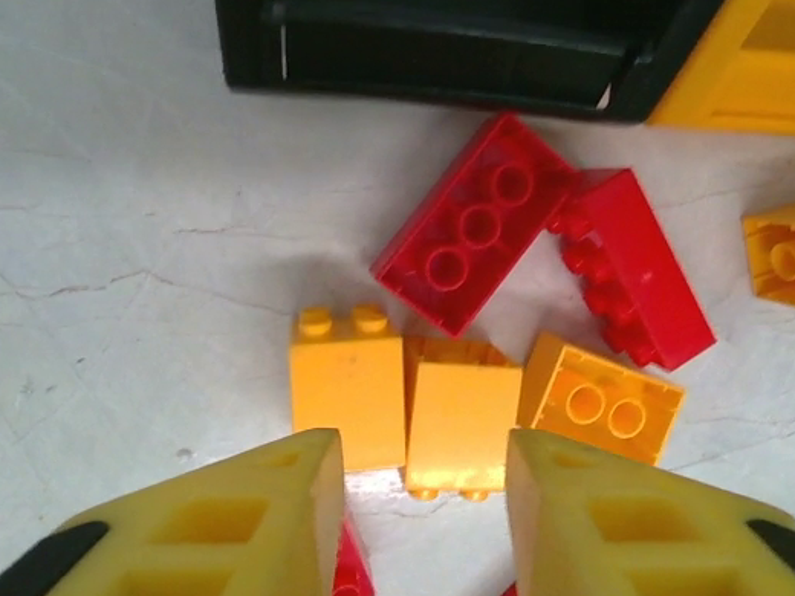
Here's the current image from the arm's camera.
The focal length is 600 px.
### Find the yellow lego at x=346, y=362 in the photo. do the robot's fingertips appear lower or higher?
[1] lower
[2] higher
1

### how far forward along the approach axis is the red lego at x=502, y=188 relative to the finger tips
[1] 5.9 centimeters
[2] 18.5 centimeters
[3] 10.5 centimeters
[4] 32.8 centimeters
3

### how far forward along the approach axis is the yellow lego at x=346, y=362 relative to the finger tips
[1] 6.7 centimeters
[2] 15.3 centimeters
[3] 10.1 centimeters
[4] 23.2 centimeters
1

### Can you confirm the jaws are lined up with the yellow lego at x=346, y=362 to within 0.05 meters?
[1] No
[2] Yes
2

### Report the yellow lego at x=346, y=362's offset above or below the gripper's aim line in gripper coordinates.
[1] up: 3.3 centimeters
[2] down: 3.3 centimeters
2

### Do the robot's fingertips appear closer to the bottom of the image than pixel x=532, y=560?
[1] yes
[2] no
2

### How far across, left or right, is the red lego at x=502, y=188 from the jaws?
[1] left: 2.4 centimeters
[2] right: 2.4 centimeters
2

